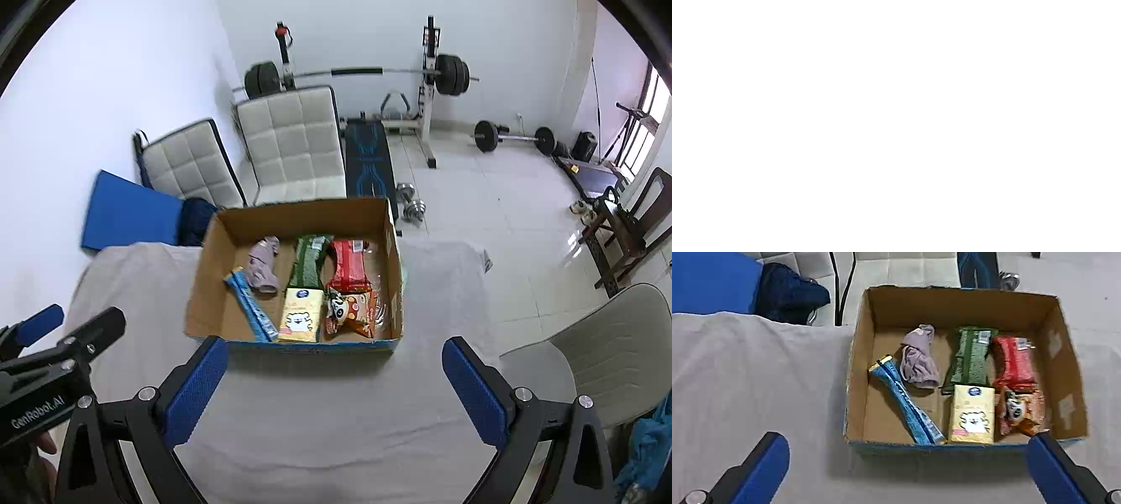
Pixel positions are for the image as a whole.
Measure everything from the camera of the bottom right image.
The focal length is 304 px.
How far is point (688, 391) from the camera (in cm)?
51.7
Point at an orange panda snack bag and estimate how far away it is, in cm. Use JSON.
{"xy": [1020, 409], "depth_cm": 45.2}
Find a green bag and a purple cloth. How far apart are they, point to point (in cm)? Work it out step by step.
Green bag: at (970, 354), depth ≈ 52.0 cm
Purple cloth: at (920, 357), depth ≈ 51.1 cm
Gap in the image plane ≈ 8.9 cm
Depth gap = 52.0 − 51.1 = 0.9 cm
Total distance = √(gap in the image plane² + depth gap²) = √(8.9² + 0.9²) = 8.9 cm
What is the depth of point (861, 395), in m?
0.494
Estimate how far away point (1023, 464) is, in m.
0.459
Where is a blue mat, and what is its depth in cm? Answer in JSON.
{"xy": [692, 273], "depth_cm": 75.4}
